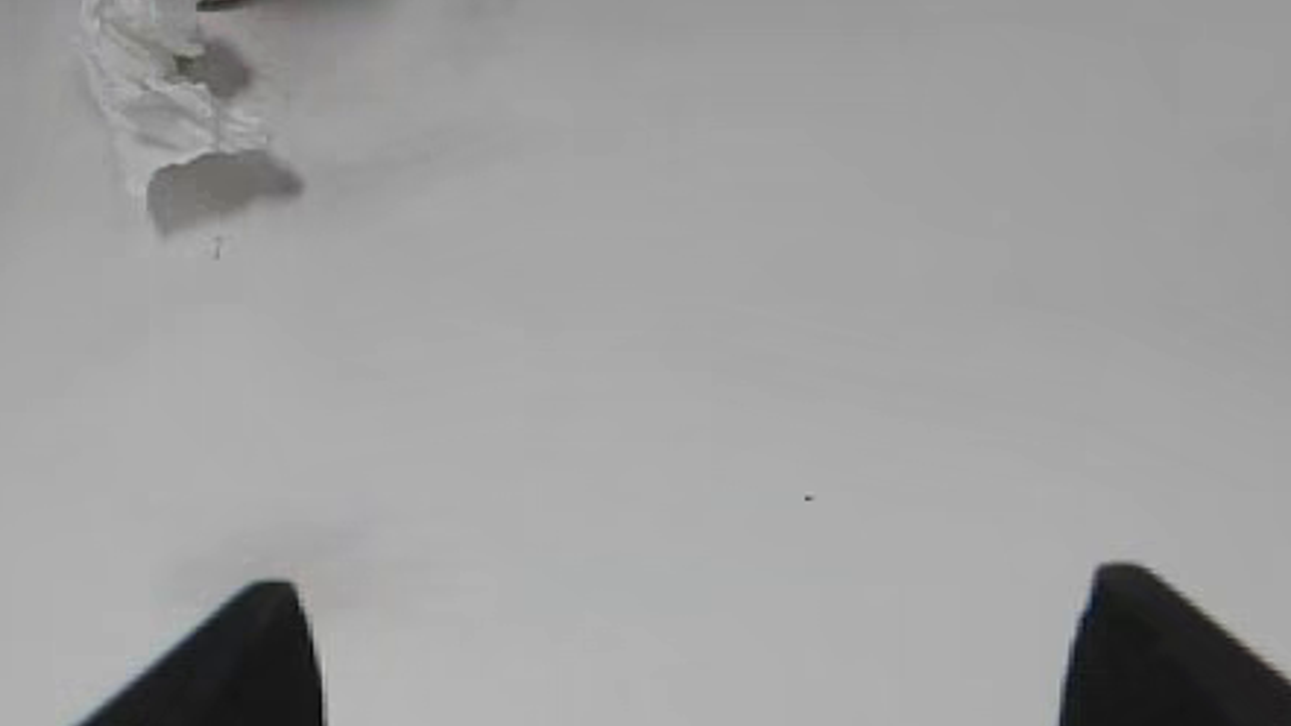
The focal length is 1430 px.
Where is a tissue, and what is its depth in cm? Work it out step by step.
Pixel: (168, 121)
Endpoints: (88, 84), (203, 41)
Apparent size = √((203 - 88)² + (84 - 41)²) = 123 px
Actual size ≈ 3.7 cm
Distance = focal length · actual size / apparent size = 1430 · 3.7 / 123 = 43.0 cm
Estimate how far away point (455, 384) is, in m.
0.41
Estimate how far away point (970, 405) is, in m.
0.41
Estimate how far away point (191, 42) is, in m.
0.46
